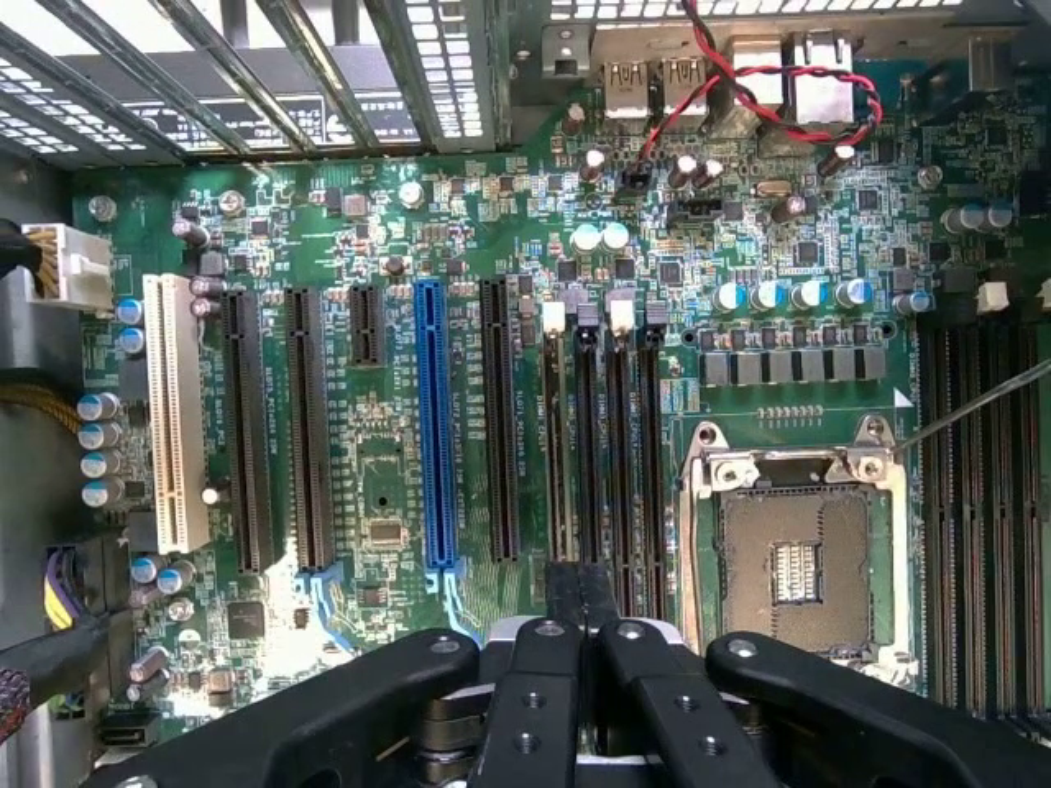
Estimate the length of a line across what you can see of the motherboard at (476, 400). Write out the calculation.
True size ≈ 28.5 cm
Edges: (98, 413), (964, 385)
Size in pixels = √((964 − 98)² + (413 − 385)²) = 866 px
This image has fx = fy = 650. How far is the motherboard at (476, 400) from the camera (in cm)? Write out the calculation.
Depth = focal length × true size ÷ size in pixels = 650 × 28.5 ÷ 866 = 21.4 cm
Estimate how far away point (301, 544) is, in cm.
20.9
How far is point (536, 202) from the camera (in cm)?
21.3
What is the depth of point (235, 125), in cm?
21.2
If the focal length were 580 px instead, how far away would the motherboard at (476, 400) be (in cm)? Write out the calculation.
Depth = focal length × true size ÷ size in pixels = 580 × 28.5 ÷ 866 = 19.1 cm
